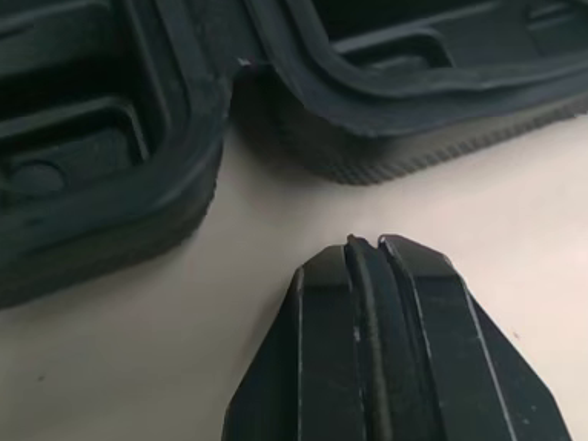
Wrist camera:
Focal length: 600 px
Q1. Please compare pixel 399,364 and pixel 160,344 and say which is nearer to the camera.
A1. Pixel 399,364.

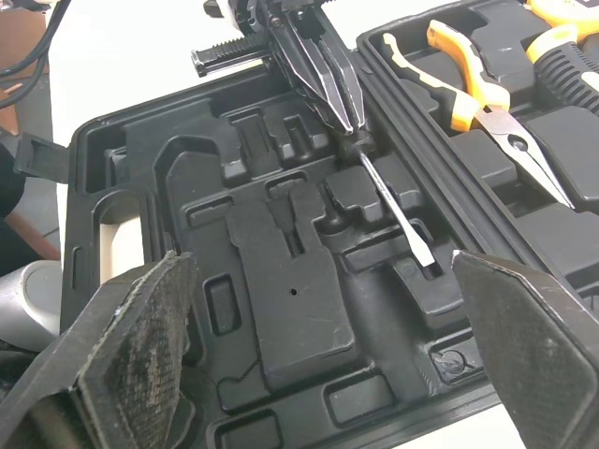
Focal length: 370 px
Q2. Please compare pixel 488,253 and pixel 254,116 and say which is nearer to the camera.
A2. Pixel 488,253.

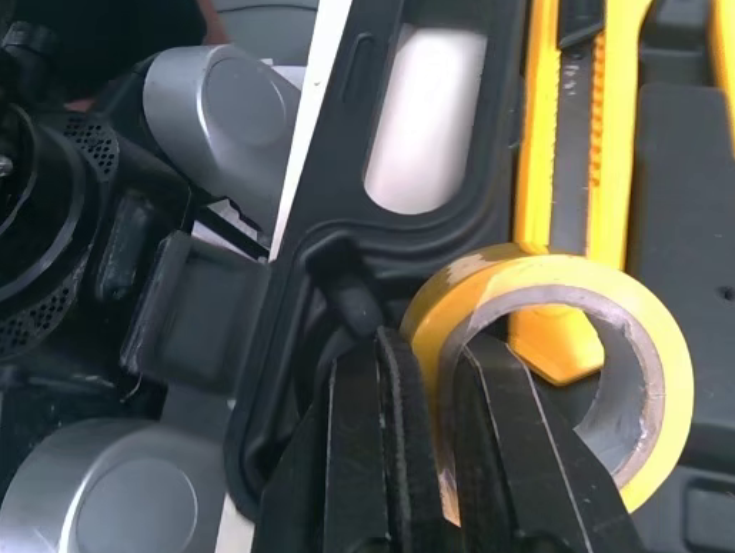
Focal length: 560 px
Q3. Please compare pixel 160,286 and pixel 680,102 and say which is nearer to the camera.
A3. Pixel 160,286.

